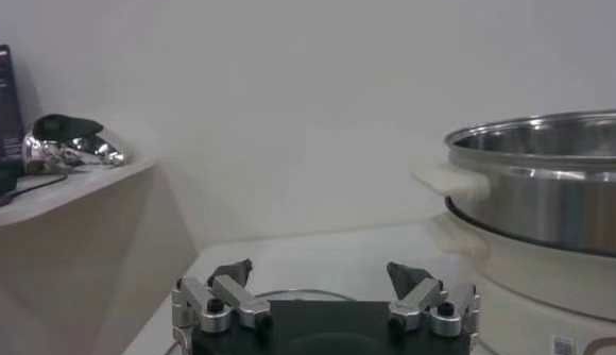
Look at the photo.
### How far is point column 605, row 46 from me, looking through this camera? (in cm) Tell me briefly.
Looks like 62.7 cm.

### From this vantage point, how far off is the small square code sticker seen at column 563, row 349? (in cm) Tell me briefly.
About 29.4 cm from the camera.

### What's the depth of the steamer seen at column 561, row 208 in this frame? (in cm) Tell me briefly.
That's 26.7 cm.

